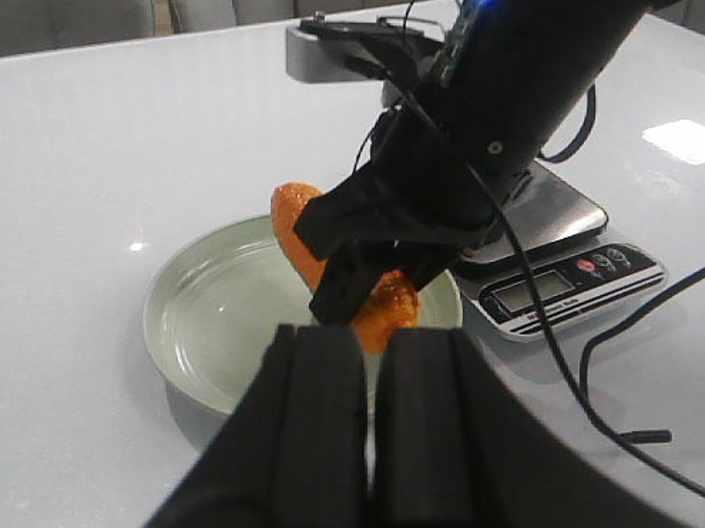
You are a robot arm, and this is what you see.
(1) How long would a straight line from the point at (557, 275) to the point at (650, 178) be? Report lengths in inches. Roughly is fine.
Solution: 9
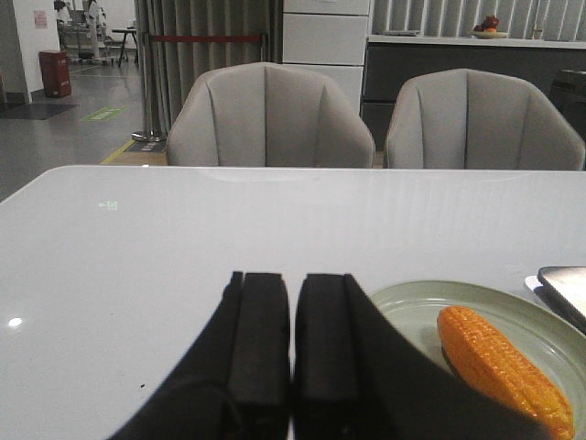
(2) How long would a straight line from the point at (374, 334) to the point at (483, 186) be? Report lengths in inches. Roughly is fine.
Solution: 31
